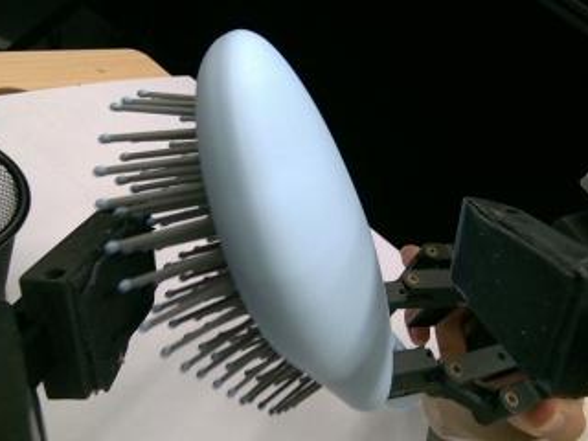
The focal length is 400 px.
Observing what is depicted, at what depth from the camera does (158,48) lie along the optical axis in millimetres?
1393

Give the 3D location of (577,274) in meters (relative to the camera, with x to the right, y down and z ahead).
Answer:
(0.048, 0.009, 0.069)

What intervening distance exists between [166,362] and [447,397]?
194mm

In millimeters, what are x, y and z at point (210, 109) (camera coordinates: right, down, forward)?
(-18, -24, 87)

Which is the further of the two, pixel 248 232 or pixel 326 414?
pixel 326 414

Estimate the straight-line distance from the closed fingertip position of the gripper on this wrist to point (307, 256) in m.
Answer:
0.026

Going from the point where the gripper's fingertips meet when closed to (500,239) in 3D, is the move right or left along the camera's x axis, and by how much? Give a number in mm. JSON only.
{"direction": "right", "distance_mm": 38}

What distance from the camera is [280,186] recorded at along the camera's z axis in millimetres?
85

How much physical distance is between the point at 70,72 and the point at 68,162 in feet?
0.642

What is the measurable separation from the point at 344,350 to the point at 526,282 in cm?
4.1

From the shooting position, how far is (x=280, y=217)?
0.275 ft

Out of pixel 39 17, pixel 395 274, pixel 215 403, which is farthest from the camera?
pixel 39 17

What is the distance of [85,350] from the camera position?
71 millimetres

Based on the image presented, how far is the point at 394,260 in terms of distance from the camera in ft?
1.744

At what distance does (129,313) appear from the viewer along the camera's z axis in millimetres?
86

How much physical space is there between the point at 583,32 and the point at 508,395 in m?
1.002

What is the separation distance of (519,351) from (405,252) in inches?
5.02

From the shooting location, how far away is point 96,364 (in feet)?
0.241

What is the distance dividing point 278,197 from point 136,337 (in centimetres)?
24.1

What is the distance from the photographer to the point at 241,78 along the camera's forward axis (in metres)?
0.088

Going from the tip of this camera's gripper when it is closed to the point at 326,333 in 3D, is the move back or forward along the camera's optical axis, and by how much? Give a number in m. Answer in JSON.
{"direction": "back", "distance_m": 0.022}

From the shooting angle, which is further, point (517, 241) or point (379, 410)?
point (379, 410)

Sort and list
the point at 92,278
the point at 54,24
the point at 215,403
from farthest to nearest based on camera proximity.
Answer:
the point at 54,24
the point at 215,403
the point at 92,278

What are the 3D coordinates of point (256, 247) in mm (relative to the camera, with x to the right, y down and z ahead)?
(-8, 6, 83)

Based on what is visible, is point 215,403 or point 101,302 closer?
point 101,302

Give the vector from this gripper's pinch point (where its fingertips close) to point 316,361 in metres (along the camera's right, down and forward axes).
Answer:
(0.000, 0.030, -0.021)

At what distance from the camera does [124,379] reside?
0.841 feet
